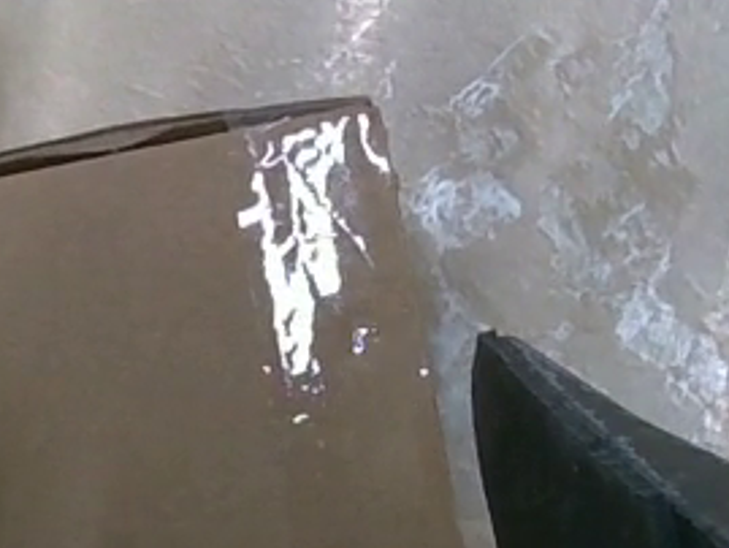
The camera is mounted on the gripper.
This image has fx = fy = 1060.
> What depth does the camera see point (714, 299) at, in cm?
22 centimetres
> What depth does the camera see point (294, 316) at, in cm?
12 centimetres
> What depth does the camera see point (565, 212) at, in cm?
22 centimetres
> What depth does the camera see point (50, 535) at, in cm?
12 centimetres
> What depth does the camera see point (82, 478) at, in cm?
12 centimetres
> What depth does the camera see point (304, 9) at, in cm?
23 centimetres
